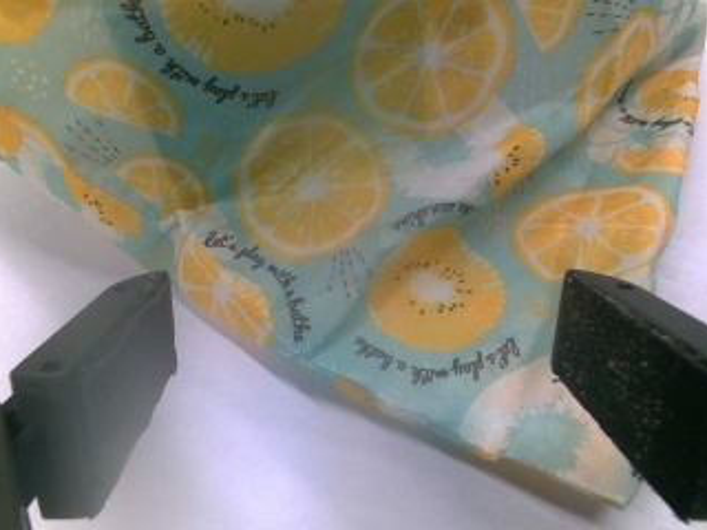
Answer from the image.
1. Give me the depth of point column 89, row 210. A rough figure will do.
Looking through the camera, point column 89, row 210 is about 16 cm away.
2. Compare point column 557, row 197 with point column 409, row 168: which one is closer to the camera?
Comparing point column 557, row 197 with point column 409, row 168, the nearer to the camera is point column 409, row 168.
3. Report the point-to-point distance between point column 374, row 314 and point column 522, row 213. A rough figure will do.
The distance separating point column 374, row 314 and point column 522, row 213 is roughly 7 cm.
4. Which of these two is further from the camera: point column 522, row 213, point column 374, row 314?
Of the pair point column 522, row 213 and point column 374, row 314, the one farther out is point column 522, row 213.
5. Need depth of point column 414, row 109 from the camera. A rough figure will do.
The depth of point column 414, row 109 is 16 cm.
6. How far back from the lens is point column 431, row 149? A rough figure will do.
Point column 431, row 149 has a depth from the camera of 16 cm.
